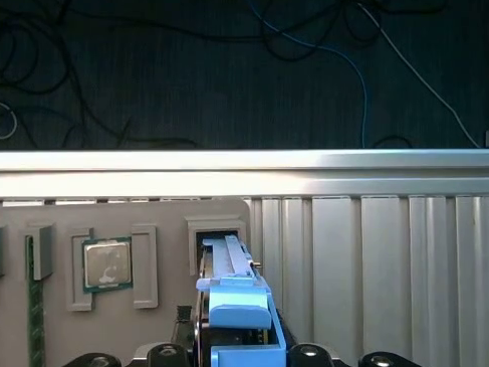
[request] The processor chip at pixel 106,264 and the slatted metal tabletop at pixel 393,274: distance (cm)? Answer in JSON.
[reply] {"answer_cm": 22.2}
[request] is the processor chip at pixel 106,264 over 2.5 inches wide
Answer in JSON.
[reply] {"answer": false}
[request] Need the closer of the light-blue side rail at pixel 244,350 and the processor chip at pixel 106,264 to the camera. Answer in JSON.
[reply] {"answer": "light-blue side rail"}
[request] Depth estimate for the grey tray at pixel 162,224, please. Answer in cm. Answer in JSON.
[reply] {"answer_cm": 29.6}
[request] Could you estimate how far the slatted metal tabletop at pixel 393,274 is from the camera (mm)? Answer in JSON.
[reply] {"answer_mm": 313}
